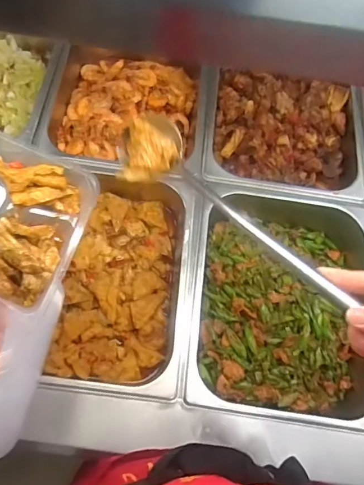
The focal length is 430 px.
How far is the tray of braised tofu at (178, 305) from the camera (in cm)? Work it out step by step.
Edge pixels: (147, 184), (111, 394)
Real span ~ 31.2 cm
Apparent span = sqrt((147 - 111)**2 + (394 - 184)**2) = 213 px
Depth = focal length * real span / apparent span = 430 * 31.2 / 213 = 63.0 cm
